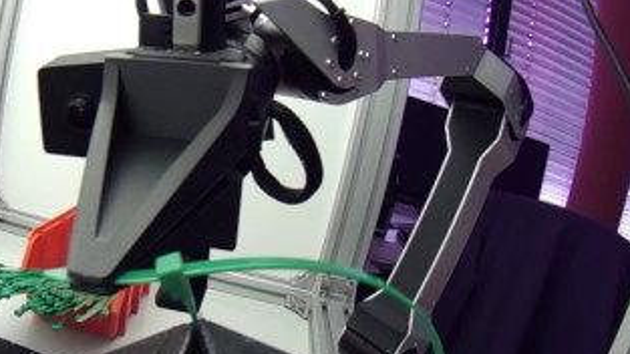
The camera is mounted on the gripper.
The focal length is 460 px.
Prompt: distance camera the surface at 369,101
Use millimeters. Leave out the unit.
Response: 777

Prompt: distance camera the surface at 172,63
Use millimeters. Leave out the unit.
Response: 138

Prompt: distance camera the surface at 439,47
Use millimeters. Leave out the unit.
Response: 357

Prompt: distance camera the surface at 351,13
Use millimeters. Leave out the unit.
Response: 783

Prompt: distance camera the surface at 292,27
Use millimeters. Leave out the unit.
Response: 239

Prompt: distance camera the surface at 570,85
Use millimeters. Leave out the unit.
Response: 2626

